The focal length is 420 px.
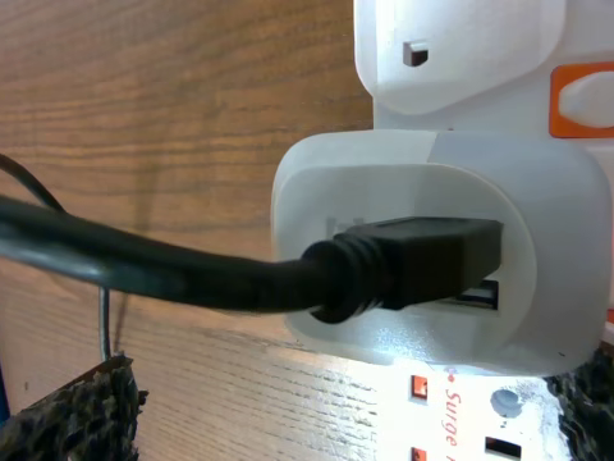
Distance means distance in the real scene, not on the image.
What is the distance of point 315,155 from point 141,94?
14.3 centimetres

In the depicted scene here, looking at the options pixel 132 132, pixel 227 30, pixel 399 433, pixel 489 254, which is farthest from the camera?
pixel 132 132

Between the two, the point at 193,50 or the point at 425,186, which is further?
the point at 193,50

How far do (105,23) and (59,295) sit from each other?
6.32 inches

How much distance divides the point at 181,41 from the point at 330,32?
0.07 metres

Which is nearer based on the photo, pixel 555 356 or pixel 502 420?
pixel 555 356

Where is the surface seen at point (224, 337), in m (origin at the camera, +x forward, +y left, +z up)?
(0.189, 0.037, -0.048)

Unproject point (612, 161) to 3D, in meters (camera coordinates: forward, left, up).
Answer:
(0.084, -0.065, 0.015)

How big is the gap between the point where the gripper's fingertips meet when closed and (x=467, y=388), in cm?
3.9

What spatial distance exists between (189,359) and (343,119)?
137 millimetres

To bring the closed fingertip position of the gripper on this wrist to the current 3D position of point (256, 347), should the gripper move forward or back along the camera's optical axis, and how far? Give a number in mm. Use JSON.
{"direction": "forward", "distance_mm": 85}

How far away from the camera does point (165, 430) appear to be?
0.22 meters

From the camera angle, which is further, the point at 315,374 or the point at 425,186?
the point at 315,374

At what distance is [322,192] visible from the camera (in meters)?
0.08

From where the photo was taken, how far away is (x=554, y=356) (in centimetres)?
6.7

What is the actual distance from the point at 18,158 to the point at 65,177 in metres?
0.05

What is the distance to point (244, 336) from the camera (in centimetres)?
18.2

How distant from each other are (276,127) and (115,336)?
15.7cm

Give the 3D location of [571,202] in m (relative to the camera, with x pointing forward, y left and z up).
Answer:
(0.063, -0.042, 0.004)

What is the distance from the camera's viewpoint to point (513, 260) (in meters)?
0.06

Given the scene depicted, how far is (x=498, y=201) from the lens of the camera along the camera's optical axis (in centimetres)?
6.4

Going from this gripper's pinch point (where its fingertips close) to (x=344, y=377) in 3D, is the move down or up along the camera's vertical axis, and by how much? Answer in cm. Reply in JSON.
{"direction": "down", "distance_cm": 2.1}

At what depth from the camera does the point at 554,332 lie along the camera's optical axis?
0.07 metres

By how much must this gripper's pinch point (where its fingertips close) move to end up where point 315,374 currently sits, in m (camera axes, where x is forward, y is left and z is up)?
(0.070, 0.001, -0.023)

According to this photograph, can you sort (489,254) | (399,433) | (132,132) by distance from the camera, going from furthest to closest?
1. (132,132)
2. (399,433)
3. (489,254)

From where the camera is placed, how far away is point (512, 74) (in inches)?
3.45

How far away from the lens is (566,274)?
2.47 inches
